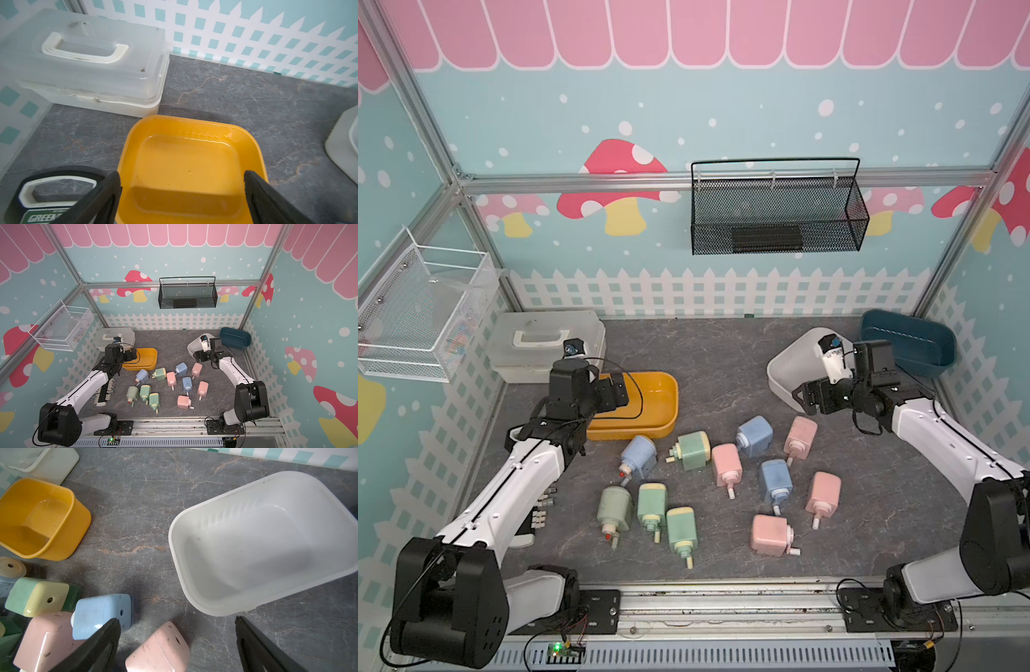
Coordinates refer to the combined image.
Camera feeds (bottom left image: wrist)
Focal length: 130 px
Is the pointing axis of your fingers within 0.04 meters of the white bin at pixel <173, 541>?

yes

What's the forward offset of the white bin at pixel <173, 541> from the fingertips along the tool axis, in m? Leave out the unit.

0.134

